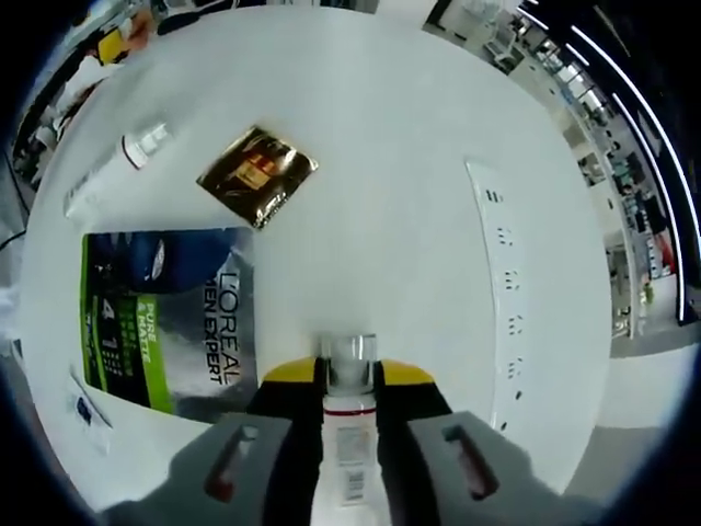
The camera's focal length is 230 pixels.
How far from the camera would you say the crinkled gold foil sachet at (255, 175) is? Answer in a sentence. The crinkled gold foil sachet at (255, 175) sits 139 mm from the camera.
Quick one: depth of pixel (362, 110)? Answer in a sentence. Seen from the camera, pixel (362, 110) lies at a depth of 177 mm.
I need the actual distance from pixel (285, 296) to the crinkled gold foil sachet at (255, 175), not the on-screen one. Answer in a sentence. As the crow flies, pixel (285, 296) to the crinkled gold foil sachet at (255, 175) is 83 mm.
